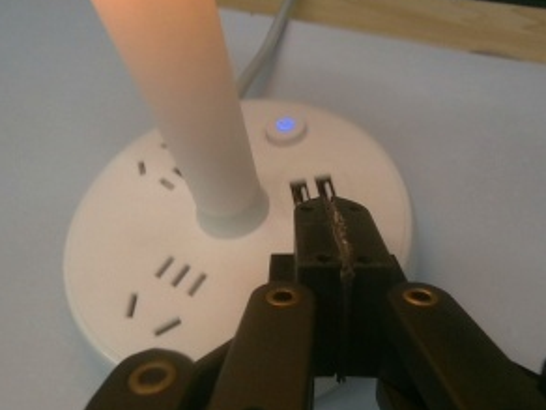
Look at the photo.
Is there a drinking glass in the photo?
No
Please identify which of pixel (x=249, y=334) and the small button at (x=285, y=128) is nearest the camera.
Pixel (x=249, y=334)
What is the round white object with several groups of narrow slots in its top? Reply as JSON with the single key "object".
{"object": "power strip"}
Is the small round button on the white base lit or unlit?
Lit, glowing blue
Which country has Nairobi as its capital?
Kenya
